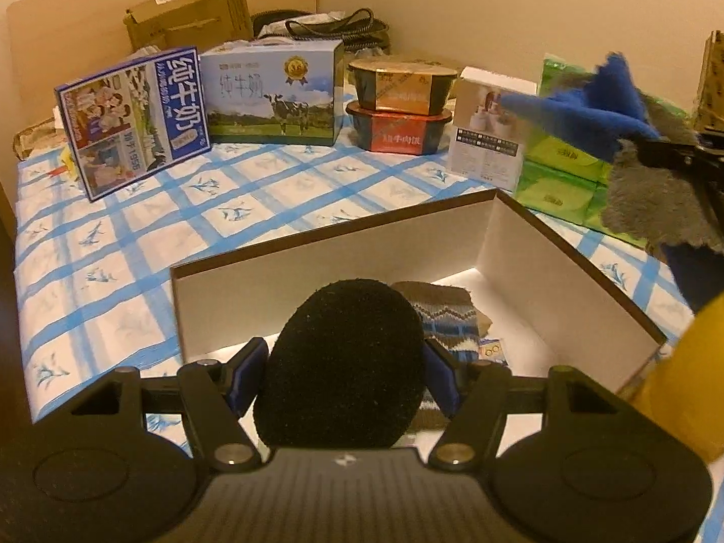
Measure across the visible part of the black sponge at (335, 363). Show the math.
True span ≈ 5.9 cm
Edge pixels: (267, 363), (423, 363)
Apparent span = 423 − 267 = 156 px
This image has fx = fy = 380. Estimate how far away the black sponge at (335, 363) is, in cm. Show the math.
Distance = focal length × true span ÷ apparent span = 380 × 5.9 ÷ 156 = 14.4 cm
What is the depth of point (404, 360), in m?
0.14
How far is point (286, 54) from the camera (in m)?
0.63
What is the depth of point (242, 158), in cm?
69.6
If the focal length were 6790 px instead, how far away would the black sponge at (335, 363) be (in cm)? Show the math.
Distance = focal length × true span ÷ apparent span = 6790 × 5.9 ÷ 156 = 256.8 cm
